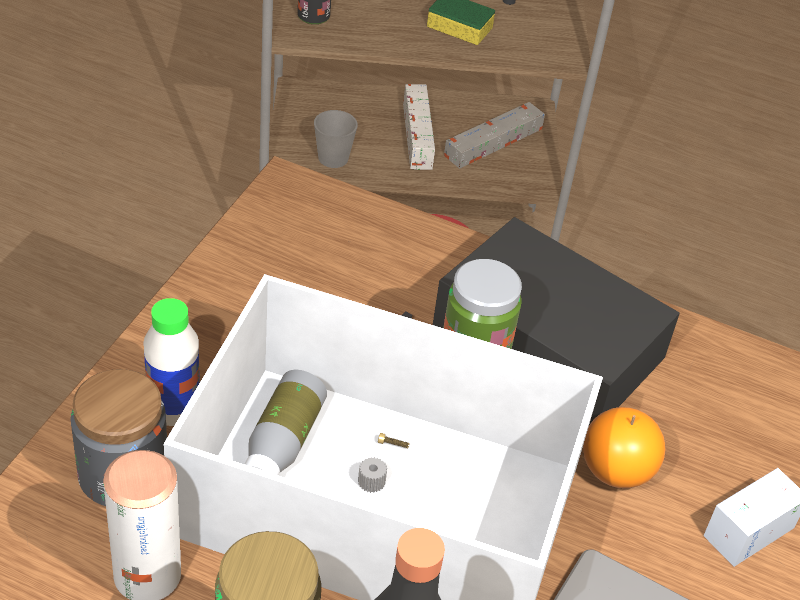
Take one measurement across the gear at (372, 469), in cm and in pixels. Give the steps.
Physical span ~ 3.0 cm
Opposite edges: (370, 492), (374, 457)
Span in pixels = sqrt((374 - 370)**2 + (492 - 457)**2) = 35 px
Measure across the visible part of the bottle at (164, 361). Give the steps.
Physical span ~ 4.4 cm
Opposite edges: (145, 362), (198, 361)
Span in pixels = sqrt((198 - 145)**2 + (362 - 361)**2) = 53 px
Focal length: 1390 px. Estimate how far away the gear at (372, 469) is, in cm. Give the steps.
Distance from the camera = focal length * physical span / span in pixels = 1390 * 3.0 / 35 = 119.1 cm
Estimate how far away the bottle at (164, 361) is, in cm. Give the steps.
Distance from the camera = focal length * physical span / span in pixels = 1390 * 4.4 / 53 = 115.4 cm
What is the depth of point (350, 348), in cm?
121.0
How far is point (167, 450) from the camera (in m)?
1.057
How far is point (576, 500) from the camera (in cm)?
119.9
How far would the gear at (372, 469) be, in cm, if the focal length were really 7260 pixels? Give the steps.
Distance from the camera = focal length * physical span / span in pixels = 7260 * 3.0 / 35 = 622.3 cm
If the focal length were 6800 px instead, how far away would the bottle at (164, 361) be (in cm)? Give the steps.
Distance from the camera = focal length * physical span / span in pixels = 6800 * 4.4 / 53 = 564.5 cm
